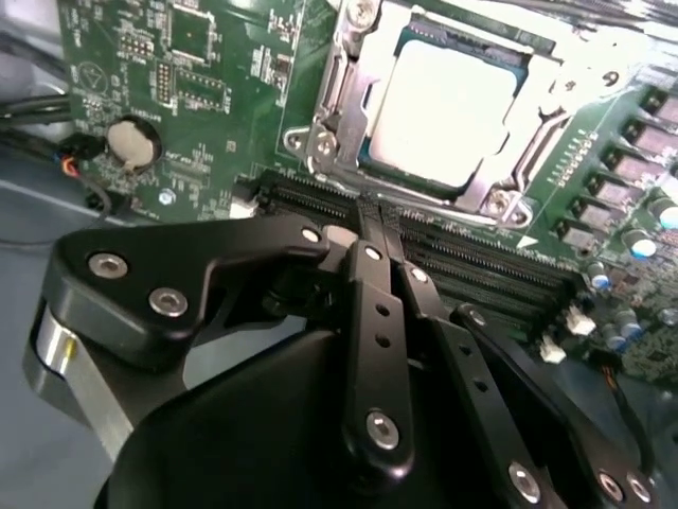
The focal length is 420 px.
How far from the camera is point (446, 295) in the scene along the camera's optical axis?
0.196m

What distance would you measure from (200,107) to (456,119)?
97 millimetres

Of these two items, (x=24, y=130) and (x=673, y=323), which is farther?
(x=24, y=130)

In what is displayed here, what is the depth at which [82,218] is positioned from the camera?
194 millimetres

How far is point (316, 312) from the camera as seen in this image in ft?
0.361

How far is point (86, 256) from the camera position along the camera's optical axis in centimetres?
7.1

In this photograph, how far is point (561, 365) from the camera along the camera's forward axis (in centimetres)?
20.3

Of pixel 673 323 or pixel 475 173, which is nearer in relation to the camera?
pixel 475 173

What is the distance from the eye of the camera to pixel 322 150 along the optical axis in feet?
0.524

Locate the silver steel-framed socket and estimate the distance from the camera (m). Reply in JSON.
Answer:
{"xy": [319, 143], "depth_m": 0.158}

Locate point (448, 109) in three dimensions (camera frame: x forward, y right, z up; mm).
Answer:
(140, 37, 48)

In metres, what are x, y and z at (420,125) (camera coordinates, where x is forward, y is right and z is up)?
(0.145, 0.029, 0.044)

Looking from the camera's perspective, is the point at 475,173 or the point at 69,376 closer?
the point at 69,376

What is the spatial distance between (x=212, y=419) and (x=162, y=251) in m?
0.035

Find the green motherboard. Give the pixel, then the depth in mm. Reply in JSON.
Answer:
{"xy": [202, 64], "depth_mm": 154}

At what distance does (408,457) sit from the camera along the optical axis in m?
0.060

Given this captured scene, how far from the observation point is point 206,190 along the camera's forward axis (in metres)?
0.187

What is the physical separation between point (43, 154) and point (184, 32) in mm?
115

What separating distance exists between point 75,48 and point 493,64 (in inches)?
6.05
